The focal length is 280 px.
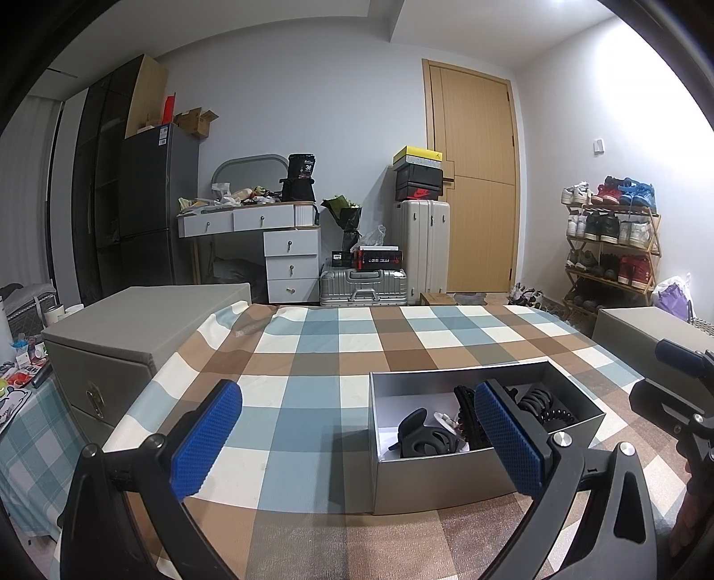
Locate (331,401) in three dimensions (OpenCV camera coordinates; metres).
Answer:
(-0.028, 0.103, 0.281)

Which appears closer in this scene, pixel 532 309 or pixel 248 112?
pixel 532 309

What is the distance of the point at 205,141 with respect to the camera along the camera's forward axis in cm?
172.5

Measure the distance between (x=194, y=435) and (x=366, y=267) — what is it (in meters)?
1.433

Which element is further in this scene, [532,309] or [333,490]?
[532,309]

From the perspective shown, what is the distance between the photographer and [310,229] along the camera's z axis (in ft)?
5.298

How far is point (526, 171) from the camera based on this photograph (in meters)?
1.972

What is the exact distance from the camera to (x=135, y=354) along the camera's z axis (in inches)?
10.45

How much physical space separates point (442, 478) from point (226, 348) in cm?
36.0

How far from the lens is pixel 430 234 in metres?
1.621

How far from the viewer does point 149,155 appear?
4.184 ft

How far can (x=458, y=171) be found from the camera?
6.520 ft

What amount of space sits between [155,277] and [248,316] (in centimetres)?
164.6

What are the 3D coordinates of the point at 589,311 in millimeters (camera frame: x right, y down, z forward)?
(1348, 35, 1175)

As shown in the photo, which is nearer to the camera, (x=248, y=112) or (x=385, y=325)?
(x=385, y=325)

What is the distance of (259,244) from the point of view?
199.2 centimetres

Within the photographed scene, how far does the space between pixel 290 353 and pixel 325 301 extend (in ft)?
3.672
